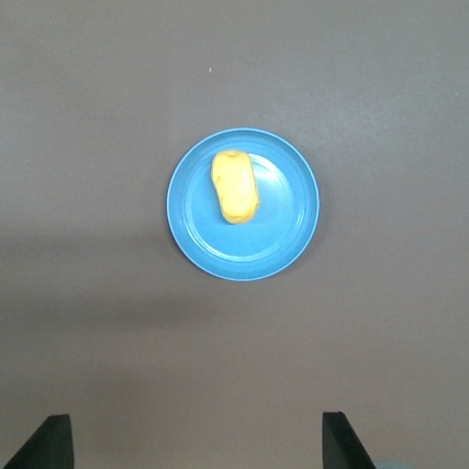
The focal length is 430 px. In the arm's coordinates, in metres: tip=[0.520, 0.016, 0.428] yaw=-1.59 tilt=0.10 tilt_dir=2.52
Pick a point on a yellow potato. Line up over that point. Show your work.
Yellow potato: at (231, 170)
Spot straight below the gripper: (232, 247)
Error right in the picture ≈ 0.000 m
Error up in the picture ≈ 0.101 m
Picture right, in the arm's axes = (cos(yaw), sin(yaw)) = (cos(-1.59), sin(-1.59)) = (-0.019, -1.000)
Picture up, in the arm's axes = (-sin(yaw), cos(yaw)) = (1.000, -0.019)
Move = error right × picture right + error up × picture up = 0.000 × (-0.019, -1.000) + 0.101 × (1.000, -0.019) = (0.101, -0.002) m
Target = tip + move = (0.520, 0.016) + (0.101, -0.002) = (0.621, 0.014) m
Distance to move = √(0.101² + (-0.002)²) = 0.101 m
Lined up before the move (within 0.02 m)? 0.101 ≥ 0.02, so no
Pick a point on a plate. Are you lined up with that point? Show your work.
Plate: at (253, 249)
Spot straight below the gripper: (232, 247)
Error right in the picture ≈ 0.028 m
Error up in the picture ≈ -0.003 m
Picture right, in the arm's axes = (cos(yaw), sin(yaw)) = (cos(-1.59), sin(-1.59)) = (-0.019, -1.000)
Picture up, in the arm's axes = (-sin(yaw), cos(yaw)) = (1.000, -0.019)
Move = error right × picture right + error up × picture up = 0.028 × (-0.019, -1.000) + (-0.003) × (1.000, -0.019) = (-0.004, -0.028) m
Target = tip + move = (0.520, 0.016) + (-0.004, -0.028) = (0.516, -0.012) m
Distance to move = √((-0.004)² + (-0.028)²) = 0.028 m
Lined up (within 0.02 m)? 0.028 ≥ 0.02, so no
